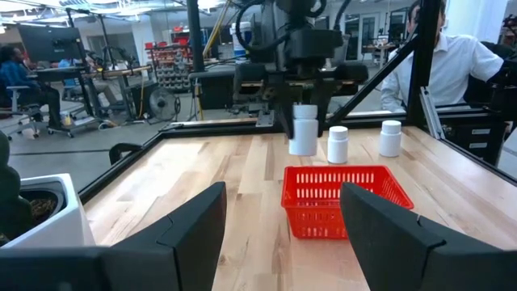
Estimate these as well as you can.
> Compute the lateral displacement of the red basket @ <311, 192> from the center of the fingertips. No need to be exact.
Just about 78 mm to the right.
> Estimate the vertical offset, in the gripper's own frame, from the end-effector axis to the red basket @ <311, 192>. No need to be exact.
Move the gripper 175 mm down.
